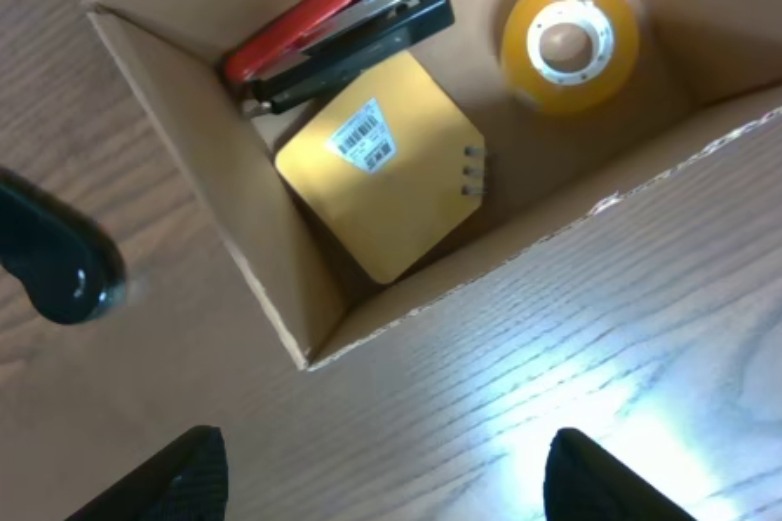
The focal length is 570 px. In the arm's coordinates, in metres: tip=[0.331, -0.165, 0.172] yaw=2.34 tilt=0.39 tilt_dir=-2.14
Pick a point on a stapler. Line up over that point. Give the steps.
Stapler: at (382, 7)
Spot straight below the gripper: (413, 299)
Offset right in the image: about -0.014 m
Offset up in the image: about 0.129 m
Image right, in the arm's axes = (cos(yaw), sin(yaw)) = (cos(2.34), sin(2.34)) = (-0.696, 0.718)
Image up, in the arm's axes = (-sin(yaw), cos(yaw)) = (-0.718, -0.696)
Move = offset right * image right + offset up * image up = -0.014 * (-0.696, 0.718) + 0.129 * (-0.718, -0.696) = (-0.083, -0.100) m
Goal = tip + move = (0.331, -0.165) + (-0.083, -0.100) = (0.248, -0.265) m
Distance to move = sqrt((-0.083)^2 + (-0.100)^2) = 0.130 m
Lined up already (within 0.02 m)? 0.130 >= 0.02, so no
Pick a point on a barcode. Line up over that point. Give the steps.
Barcode: at (373, 159)
Spot straight below the gripper: (413, 299)
Offset right in the image: about -0.019 m
Offset up in the image: about 0.065 m
Image right, in the arm's axes = (cos(yaw), sin(yaw)) = (cos(2.34), sin(2.34)) = (-0.696, 0.718)
Image up, in the arm's axes = (-sin(yaw), cos(yaw)) = (-0.718, -0.696)
Move = offset right * image right + offset up * image up = -0.019 * (-0.696, 0.718) + 0.065 * (-0.718, -0.696) = (-0.033, -0.059) m
Goal = tip + move = (0.331, -0.165) + (-0.033, -0.059) = (0.298, -0.224) m
Distance to move = sqrt((-0.033)^2 + (-0.059)^2) = 0.068 m
Lined up already (within 0.02 m)? 0.068 >= 0.02, so no
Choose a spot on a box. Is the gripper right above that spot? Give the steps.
Box: at (756, 30)
Spot straight below the gripper: (413, 299)
Offset right in the image: about 0.118 m
Offset up in the image: about 0.106 m
Image right, in the arm's axes = (cos(yaw), sin(yaw)) = (cos(2.34), sin(2.34)) = (-0.696, 0.718)
Image up, in the arm's axes = (-sin(yaw), cos(yaw)) = (-0.718, -0.696)
Move = offset right * image right + offset up * image up = 0.118 * (-0.696, 0.718) + 0.106 * (-0.718, -0.696) = (-0.158, 0.011) m
Goal = tip + move = (0.331, -0.165) + (-0.158, 0.011) = (0.173, -0.154) m
Distance to move = sqrt((-0.158)^2 + 0.011^2) = 0.158 m
Lined up (within 0.02 m)? 0.158 >= 0.02, so no
